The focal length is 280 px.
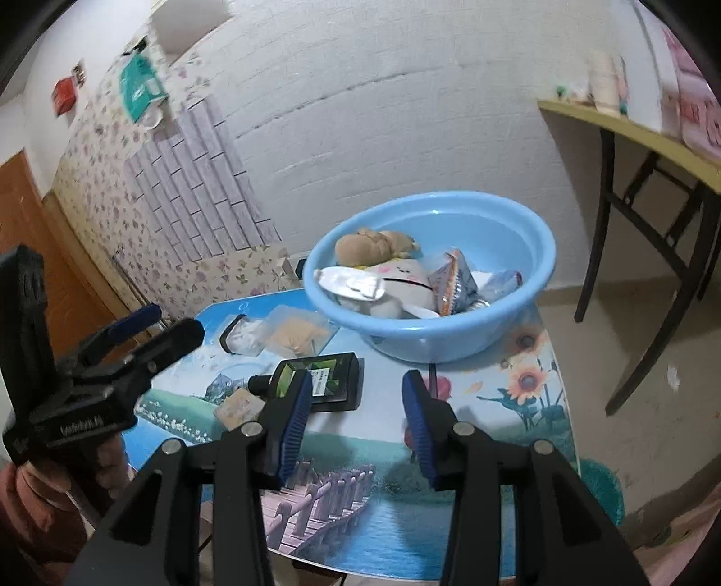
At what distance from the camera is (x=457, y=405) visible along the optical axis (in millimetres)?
218

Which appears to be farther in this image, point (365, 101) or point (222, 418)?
point (365, 101)

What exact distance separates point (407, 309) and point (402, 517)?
6.57 inches

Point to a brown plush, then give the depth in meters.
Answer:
(374, 246), 0.304 meters

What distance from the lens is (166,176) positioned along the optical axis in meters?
0.804

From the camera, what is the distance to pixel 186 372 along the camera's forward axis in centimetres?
36.9

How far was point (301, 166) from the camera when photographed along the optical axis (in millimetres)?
740

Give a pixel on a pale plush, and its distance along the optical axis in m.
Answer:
[406,280], 0.236 m

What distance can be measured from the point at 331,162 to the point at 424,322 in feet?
2.281

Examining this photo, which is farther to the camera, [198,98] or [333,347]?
[198,98]

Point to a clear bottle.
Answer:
(500, 282)

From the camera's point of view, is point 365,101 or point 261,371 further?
point 365,101

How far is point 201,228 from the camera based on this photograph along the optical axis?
3.161 feet

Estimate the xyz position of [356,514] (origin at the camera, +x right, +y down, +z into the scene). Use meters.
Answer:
(-0.001, 0.161, 0.168)

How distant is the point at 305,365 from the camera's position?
0.279 m

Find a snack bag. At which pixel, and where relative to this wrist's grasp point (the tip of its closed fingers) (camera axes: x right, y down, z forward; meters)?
[453, 280], offset (0.080, -0.057, 0.093)

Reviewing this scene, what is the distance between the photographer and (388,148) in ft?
2.168

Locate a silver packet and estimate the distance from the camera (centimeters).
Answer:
(352, 284), 20.1 centimeters

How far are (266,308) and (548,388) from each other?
0.404 m

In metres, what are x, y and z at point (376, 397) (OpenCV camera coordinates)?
(0.018, 0.088, 0.250)

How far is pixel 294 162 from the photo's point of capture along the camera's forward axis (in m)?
0.732

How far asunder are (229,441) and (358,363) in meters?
0.217
